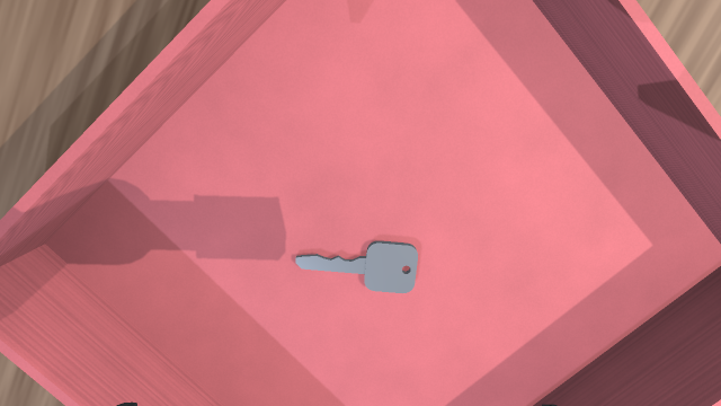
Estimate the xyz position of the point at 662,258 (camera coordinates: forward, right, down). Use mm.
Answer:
(223, 138, 26)

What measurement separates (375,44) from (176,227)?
4.66 inches

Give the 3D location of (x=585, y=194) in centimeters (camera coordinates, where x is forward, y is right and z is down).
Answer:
(21.6, 10.0, -0.4)

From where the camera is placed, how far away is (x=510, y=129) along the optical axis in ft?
0.686

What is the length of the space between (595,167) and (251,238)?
0.155 m

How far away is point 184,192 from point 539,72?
0.161 meters

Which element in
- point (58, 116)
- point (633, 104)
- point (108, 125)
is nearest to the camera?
point (108, 125)

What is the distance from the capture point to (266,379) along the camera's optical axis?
0.237 meters

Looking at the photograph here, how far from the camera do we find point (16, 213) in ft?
0.528

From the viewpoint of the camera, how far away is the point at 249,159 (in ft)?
0.695

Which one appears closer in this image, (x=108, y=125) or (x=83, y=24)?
(x=108, y=125)

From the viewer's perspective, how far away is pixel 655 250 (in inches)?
8.75

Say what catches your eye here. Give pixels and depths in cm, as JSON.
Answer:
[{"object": "key", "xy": [373, 265], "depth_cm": 22.0}, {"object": "bin", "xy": [356, 147], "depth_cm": 21.1}]

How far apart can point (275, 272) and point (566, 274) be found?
134 mm

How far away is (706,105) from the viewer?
0.503ft

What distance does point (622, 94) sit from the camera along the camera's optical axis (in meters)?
0.191

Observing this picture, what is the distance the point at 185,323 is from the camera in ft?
0.755

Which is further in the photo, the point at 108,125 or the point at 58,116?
the point at 58,116
